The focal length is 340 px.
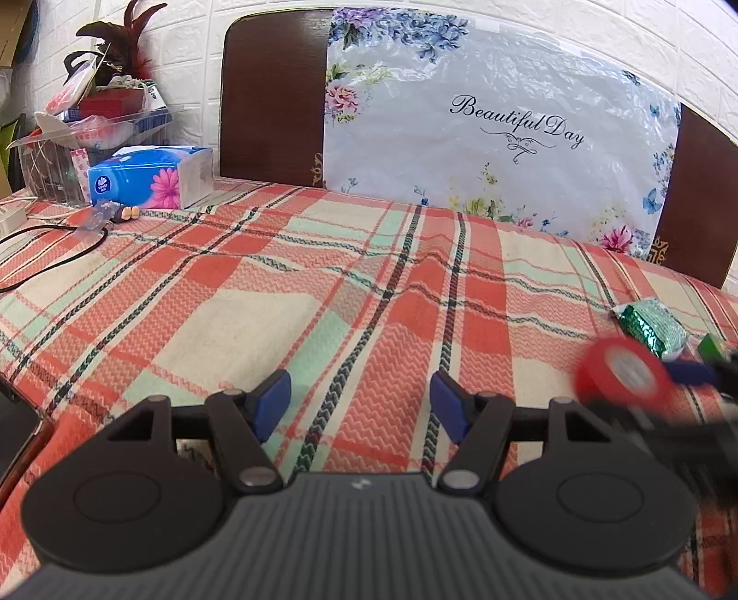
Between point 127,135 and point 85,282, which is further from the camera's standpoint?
point 127,135

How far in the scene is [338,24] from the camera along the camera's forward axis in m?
0.319

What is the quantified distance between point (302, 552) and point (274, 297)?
0.173 metres

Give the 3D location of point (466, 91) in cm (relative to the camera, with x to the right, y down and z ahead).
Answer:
(12.2, -23.6, 32.9)

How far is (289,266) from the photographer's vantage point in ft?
0.779

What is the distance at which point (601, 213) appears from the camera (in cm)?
35.2

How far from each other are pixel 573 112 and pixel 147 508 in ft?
1.530

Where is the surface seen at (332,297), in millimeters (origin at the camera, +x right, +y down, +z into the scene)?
(-16, 0, 210)

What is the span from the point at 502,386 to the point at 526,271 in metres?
0.141

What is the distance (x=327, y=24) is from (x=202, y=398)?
42.2 cm

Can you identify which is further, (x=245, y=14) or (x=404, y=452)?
(x=245, y=14)

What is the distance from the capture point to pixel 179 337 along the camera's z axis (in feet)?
0.553

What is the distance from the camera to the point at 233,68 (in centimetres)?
37.6

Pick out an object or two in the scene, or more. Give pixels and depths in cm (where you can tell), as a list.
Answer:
- blue tissue pack [152,178]: 29.3 cm
- floral plastic cover [485,139]: 35.2 cm
- dark phone [19,429]
- black cable [66,261]

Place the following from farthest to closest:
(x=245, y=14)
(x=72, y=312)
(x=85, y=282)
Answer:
(x=245, y=14), (x=85, y=282), (x=72, y=312)

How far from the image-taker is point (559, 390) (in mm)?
162

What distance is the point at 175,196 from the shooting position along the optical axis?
0.307 meters

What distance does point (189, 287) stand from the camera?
0.207 metres
